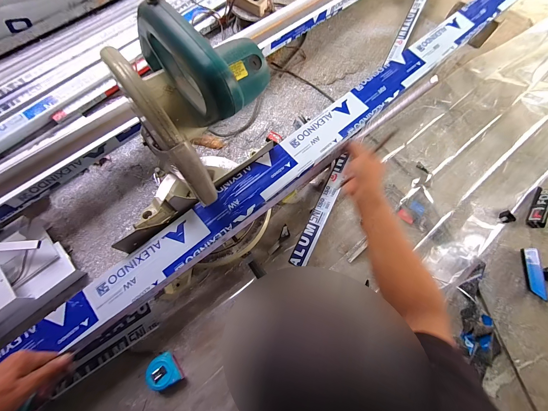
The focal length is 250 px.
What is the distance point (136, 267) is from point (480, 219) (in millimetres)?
951

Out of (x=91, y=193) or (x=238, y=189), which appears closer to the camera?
(x=238, y=189)

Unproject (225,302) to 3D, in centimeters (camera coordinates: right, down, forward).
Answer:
(-12.6, 25.2, 64.7)

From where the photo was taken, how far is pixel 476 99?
0.896 m

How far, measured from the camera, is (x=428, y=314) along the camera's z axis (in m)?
0.362

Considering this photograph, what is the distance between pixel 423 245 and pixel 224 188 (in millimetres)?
576

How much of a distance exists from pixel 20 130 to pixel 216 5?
2.592 feet

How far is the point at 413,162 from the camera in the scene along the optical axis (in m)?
0.798

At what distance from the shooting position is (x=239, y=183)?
0.635m

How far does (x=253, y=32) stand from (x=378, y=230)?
754 millimetres

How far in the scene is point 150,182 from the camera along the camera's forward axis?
73.8 centimetres

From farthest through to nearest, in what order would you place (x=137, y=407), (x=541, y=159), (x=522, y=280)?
1. (x=541, y=159)
2. (x=522, y=280)
3. (x=137, y=407)

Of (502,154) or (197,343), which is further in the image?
(502,154)

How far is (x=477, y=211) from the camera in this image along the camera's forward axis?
2.491ft

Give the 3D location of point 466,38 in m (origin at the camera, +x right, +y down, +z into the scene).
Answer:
(0.675, -0.584, 0.873)

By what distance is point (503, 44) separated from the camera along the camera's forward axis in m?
1.127

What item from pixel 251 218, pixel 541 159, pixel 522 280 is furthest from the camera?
pixel 541 159

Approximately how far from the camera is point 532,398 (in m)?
0.593

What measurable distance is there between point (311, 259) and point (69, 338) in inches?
22.10

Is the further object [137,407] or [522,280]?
[522,280]

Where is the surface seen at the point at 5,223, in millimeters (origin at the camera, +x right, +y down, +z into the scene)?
(-690, 46, 637)

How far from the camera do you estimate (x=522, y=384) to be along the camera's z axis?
1.980 ft
